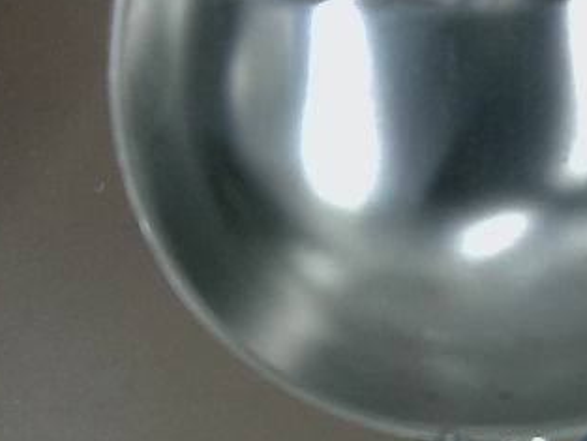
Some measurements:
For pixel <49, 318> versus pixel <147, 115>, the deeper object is pixel <49, 318>.
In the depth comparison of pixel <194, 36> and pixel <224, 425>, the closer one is pixel <194, 36>.
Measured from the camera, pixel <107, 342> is 34.7cm away.
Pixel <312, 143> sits 13.6cm from the camera.
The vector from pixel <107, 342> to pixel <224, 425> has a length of 6.3cm.
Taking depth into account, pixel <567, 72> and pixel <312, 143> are 4.2cm apart.
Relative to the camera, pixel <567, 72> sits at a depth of 13.5cm.
